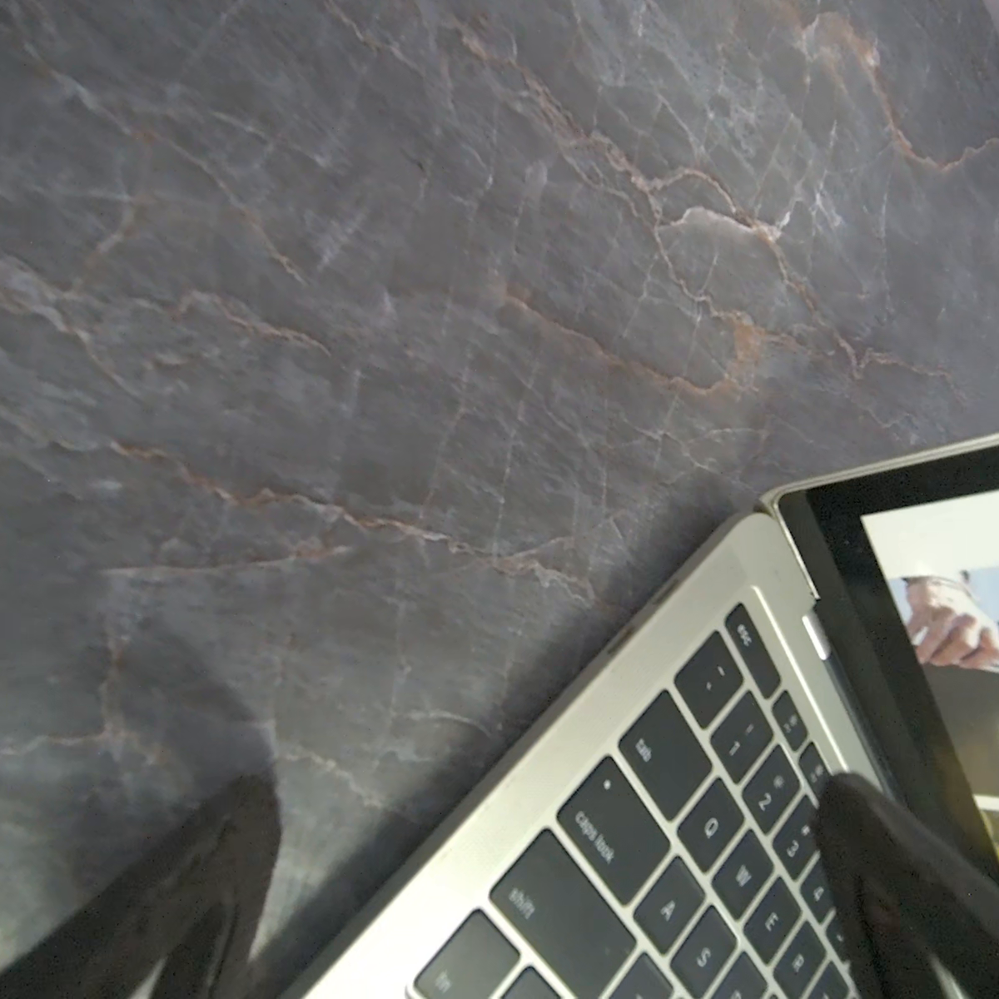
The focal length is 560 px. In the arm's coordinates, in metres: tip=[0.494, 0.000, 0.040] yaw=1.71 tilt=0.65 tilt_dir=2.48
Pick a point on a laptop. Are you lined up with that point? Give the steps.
Laptop: at (912, 629)
Spot straight below the gripper: (494, 766)
Gap right in the image ≈ 0.102 m
Gap up in the image ≈ 0.017 m
Image right, in the arm's axes = (cos(yaw), sin(yaw)) = (cos(1.71), sin(1.71)) = (-0.139, 0.990)
Image up, in the arm's axes = (-sin(yaw), cos(yaw)) = (-0.990, -0.139)
Move = gap right × image right + gap up × image up = 0.102 × (-0.139, 0.990) + 0.017 × (-0.990, -0.139) = (-0.031, 0.099) m
Goal = tip + move = (0.494, 0.000) + (-0.031, 0.099) = (0.463, 0.099) m
Distance to move = √((-0.031)² + 0.099²) = 0.104 m
Lined up (within 0.02 m)? 0.104 ≥ 0.02, so no
